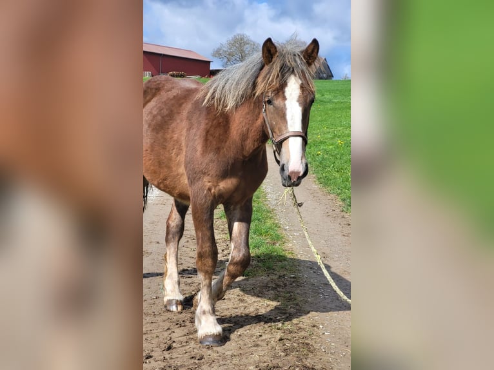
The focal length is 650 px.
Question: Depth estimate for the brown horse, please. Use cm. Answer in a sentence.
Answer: It's roughly 336 cm from the lens.

